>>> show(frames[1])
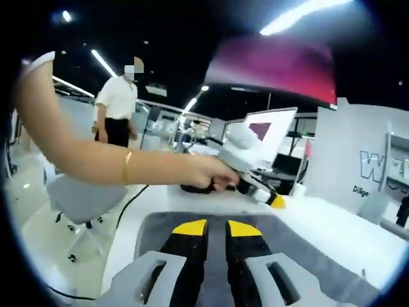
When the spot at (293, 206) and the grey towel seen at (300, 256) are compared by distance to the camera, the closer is the grey towel seen at (300, 256).
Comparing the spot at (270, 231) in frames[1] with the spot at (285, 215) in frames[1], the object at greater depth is the spot at (285, 215) in frames[1].
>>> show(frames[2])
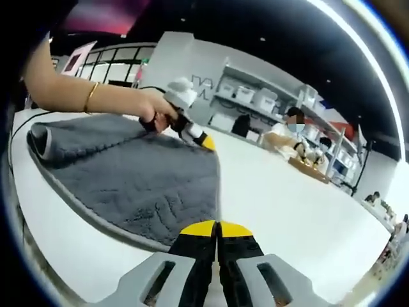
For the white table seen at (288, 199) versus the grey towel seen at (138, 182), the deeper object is the white table.
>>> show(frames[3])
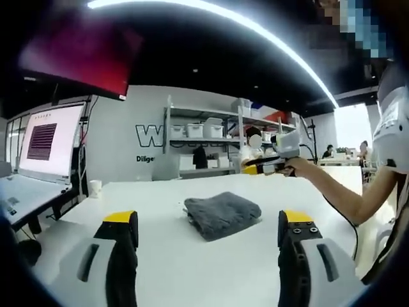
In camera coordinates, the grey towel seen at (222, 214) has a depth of 13.4 in.
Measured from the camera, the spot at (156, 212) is 17.0 in away.
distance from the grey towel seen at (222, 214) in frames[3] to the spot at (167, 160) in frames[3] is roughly 73.3 in
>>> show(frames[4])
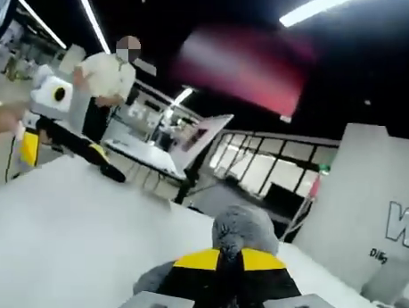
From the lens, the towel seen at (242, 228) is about 5.0 in away.
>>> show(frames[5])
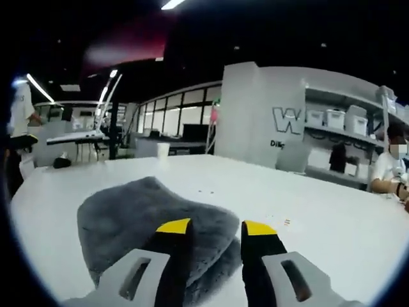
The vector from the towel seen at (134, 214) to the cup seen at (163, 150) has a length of 24.3 in.
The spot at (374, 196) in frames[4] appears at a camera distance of 67.3 in.
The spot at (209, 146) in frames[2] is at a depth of 13.7 in.
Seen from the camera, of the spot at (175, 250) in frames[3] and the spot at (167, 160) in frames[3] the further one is the spot at (167, 160) in frames[3].
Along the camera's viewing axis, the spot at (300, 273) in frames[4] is 21.0 in out.
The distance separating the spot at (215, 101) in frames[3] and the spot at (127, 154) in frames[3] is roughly 97.3 in.
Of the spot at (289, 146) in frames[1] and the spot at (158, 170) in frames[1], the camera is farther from the spot at (289, 146) in frames[1].
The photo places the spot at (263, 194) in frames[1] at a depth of 9.6 in.
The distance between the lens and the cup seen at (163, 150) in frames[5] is 28.3 in.
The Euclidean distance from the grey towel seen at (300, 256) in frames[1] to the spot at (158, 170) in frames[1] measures 12.4 in.
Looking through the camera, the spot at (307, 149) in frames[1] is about 97.9 in away.
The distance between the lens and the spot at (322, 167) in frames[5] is 59.7 in.
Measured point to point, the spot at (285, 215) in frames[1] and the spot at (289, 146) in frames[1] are 147.1 in apart.
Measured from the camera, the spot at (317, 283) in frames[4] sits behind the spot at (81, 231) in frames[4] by 8.7 in.
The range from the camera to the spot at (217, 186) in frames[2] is 8.1 in.
